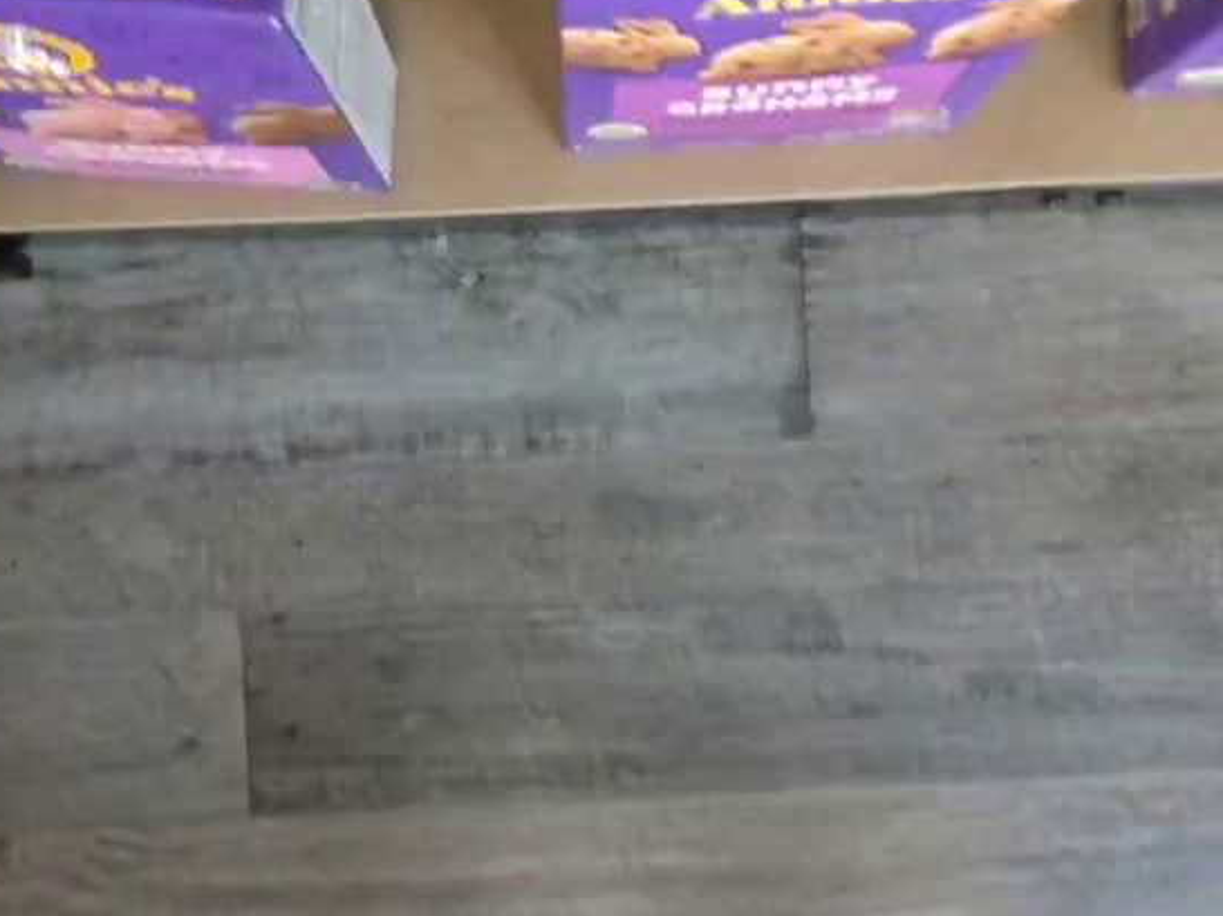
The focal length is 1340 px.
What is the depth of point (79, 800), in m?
0.563
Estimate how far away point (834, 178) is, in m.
0.488
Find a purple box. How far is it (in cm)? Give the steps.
Location: (702, 36)
Edge pixels: (563, 40), (1035, 40)
Span in the image = 1035 − 563 = 472 px
True span ≈ 13.7 cm
Depth = focal length × true span / span in the image = 1340 × 13.7 / 472 = 38.9 cm
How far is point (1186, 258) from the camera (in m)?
0.550
